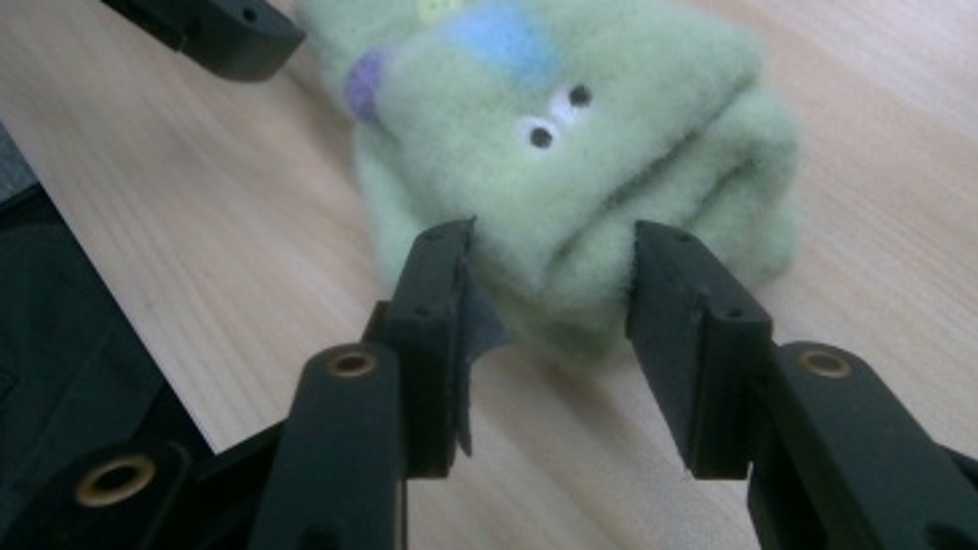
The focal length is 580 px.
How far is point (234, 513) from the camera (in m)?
0.062
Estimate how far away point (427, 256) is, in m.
0.086
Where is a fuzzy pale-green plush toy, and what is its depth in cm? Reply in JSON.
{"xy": [566, 114], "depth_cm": 11.4}
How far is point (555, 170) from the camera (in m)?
0.111
